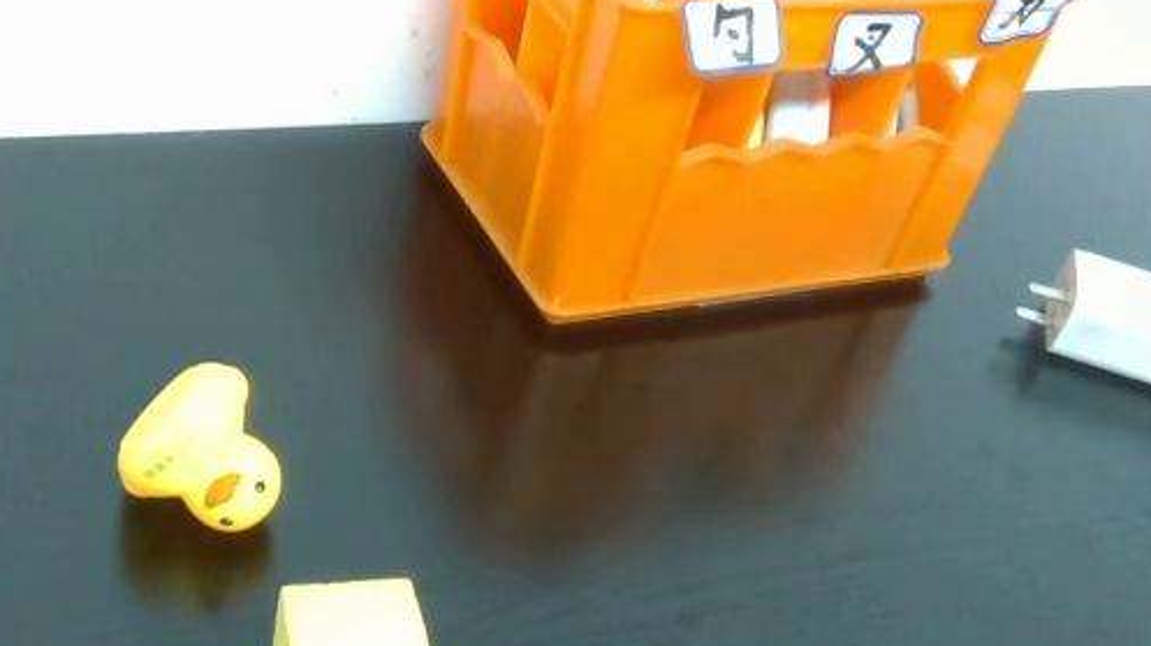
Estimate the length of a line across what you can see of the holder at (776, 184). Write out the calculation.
Real size: about 22.2 cm
Edges: (445, 70), (984, 169)
Apparent size = sqrt((984 - 445)^2 + (169 - 70)^2) = 548 px
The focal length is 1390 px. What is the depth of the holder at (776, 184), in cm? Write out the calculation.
Distance = focal length * real size / apparent size = 1390 * 22.2 / 548 = 56.3 cm
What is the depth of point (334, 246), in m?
0.55
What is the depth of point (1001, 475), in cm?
52.1
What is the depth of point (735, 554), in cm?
46.2
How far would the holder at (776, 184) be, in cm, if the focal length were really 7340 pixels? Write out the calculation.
Distance = focal length * real size / apparent size = 7340 * 22.2 / 548 = 297.4 cm
